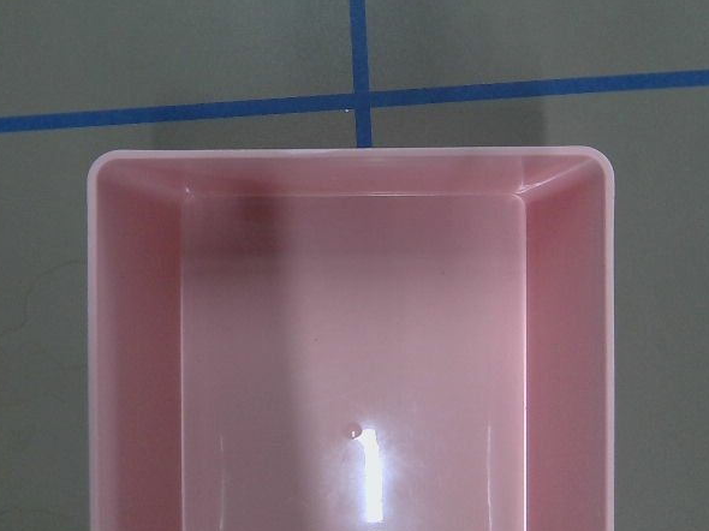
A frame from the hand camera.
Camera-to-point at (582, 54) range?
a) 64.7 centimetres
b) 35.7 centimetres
b
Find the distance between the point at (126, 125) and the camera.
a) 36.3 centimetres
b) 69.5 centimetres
a
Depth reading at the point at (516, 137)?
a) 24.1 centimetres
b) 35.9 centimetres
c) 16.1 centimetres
b
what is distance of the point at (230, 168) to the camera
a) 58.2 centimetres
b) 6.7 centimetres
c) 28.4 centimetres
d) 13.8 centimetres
c
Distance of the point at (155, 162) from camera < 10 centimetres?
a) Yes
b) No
b
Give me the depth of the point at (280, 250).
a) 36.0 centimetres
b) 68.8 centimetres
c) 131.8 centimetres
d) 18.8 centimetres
a
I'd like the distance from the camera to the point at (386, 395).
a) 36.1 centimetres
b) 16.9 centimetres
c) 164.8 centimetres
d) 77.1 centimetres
a
